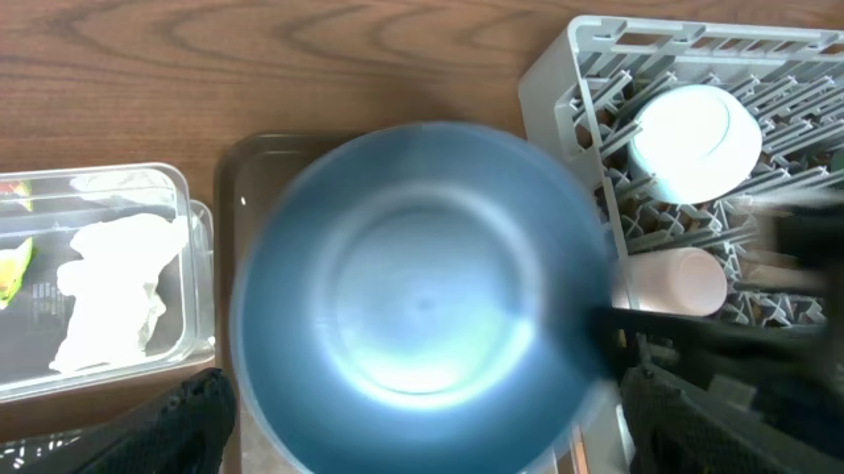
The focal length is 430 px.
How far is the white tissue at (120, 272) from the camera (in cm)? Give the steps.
Physical size ≈ 10.7 cm
Edges: (114, 362), (124, 219)
Size in the image = √((124 − 114)² + (362 − 219)²) = 143 px
Depth = focal length × physical size / size in the image = 430 × 10.7 / 143 = 32.2 cm
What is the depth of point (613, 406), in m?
0.367
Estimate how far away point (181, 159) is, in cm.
38.6
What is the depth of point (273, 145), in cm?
40.3
